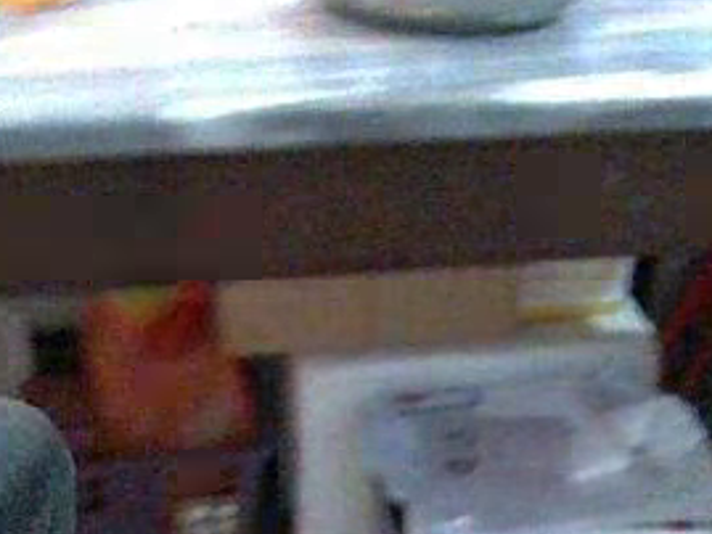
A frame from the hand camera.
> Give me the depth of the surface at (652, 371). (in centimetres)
around 111.3 centimetres
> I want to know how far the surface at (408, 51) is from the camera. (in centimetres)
around 52.5 centimetres
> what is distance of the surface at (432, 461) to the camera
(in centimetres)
around 97.5 centimetres
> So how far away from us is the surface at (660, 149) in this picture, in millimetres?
around 521 millimetres
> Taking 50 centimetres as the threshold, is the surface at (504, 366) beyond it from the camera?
yes
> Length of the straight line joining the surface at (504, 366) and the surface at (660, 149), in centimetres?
around 58.5 centimetres
